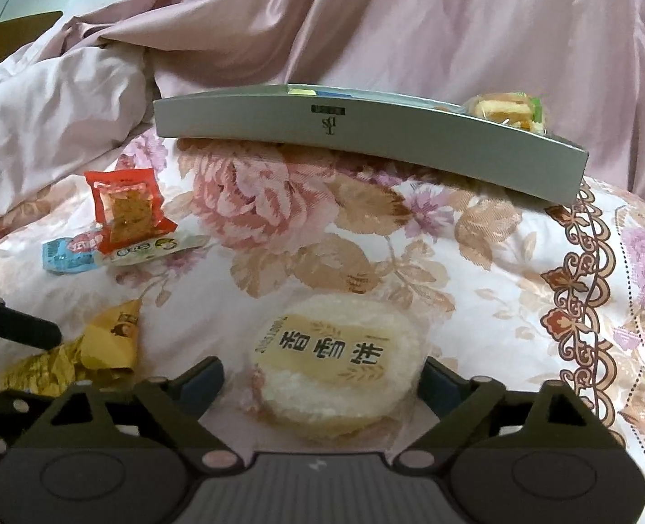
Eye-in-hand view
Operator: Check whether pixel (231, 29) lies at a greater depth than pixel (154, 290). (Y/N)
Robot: Y
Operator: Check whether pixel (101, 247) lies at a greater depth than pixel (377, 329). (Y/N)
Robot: Y
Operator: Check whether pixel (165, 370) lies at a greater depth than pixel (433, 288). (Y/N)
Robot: N
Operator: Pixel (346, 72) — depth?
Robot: 49.5 cm, roughly.
